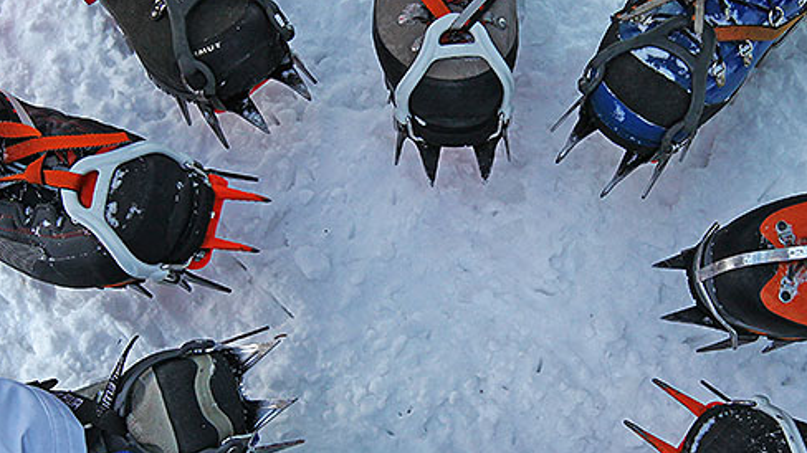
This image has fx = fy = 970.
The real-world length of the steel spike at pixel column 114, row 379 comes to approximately 2.3 in.
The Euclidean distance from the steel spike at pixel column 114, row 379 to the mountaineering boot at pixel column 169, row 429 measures 2.6 in.
